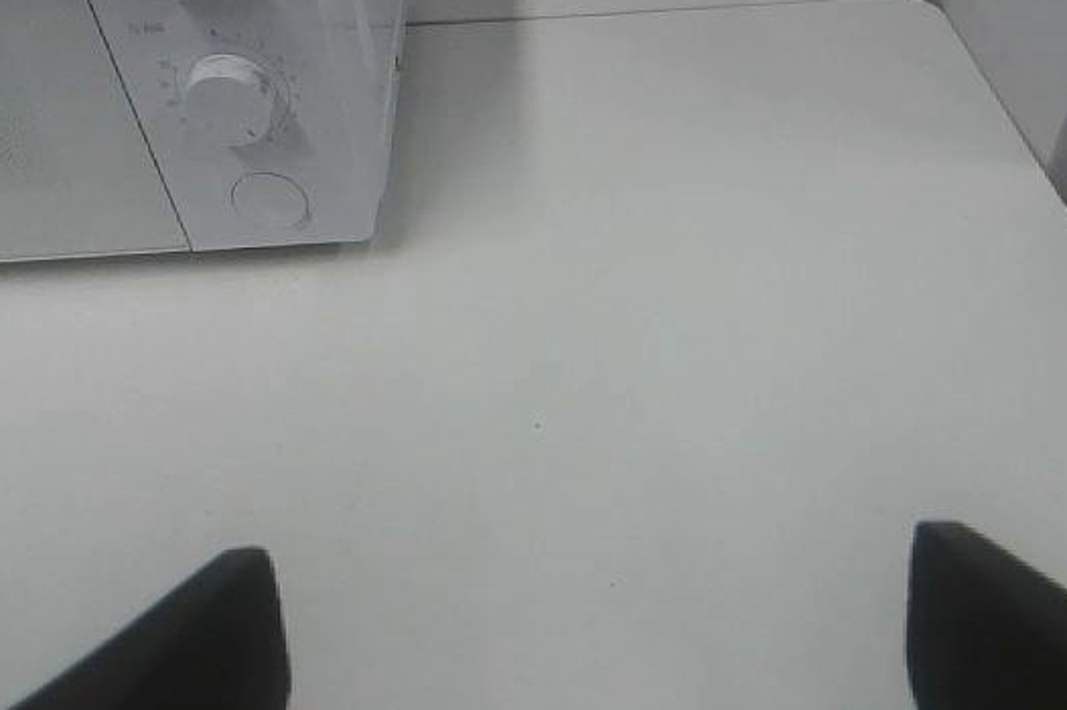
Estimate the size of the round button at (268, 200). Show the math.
True size ~ 3.6 cm
Opposite edges: (232, 200), (307, 200)
Size in the image = 307 - 232 = 75 px
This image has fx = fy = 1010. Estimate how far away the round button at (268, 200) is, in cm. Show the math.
Distance from the camera = focal length * true size / size in the image = 1010 * 3.6 / 75 = 48.5 cm
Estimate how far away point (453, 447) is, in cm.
44.5
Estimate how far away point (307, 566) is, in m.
0.401
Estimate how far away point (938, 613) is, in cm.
10.4
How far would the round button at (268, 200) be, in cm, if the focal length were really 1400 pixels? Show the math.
Distance from the camera = focal length * true size / size in the image = 1400 * 3.6 / 75 = 67.2 cm
